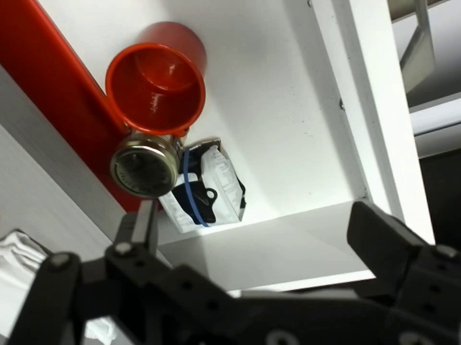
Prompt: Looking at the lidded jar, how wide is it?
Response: 7.2 cm

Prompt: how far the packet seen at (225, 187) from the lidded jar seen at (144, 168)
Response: 10.4 cm

